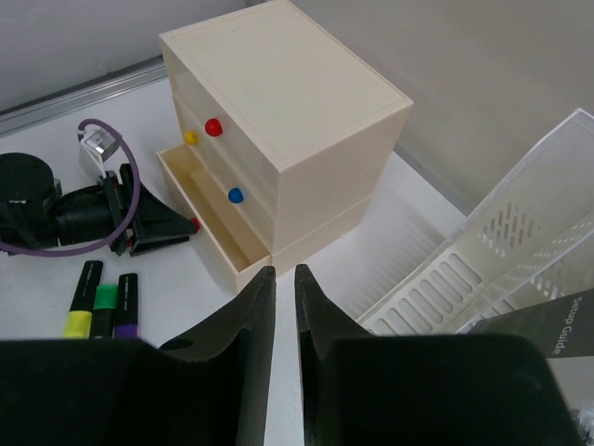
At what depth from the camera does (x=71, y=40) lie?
2.245ft

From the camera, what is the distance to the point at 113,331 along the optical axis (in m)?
0.45

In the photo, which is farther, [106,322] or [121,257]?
[121,257]

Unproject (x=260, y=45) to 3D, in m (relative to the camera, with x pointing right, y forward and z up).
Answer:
(-0.042, 0.399, 0.198)

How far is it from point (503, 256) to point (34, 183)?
558mm

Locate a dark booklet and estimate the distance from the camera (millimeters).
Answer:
(548, 327), 362 millimeters

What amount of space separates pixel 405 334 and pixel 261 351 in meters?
0.45

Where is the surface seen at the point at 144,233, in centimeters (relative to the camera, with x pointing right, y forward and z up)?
(-18.3, 43.4, -0.9)

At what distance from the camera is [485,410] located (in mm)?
30

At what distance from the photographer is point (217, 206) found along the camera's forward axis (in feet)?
1.82

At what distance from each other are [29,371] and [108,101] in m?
0.75

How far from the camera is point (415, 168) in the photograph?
0.65 metres

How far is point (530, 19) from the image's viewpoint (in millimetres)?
418

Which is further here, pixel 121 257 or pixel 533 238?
pixel 121 257

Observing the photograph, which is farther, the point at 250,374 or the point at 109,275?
the point at 109,275

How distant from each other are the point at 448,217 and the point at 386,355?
61.5cm

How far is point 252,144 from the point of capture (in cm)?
32.8

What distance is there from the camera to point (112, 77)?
747 mm
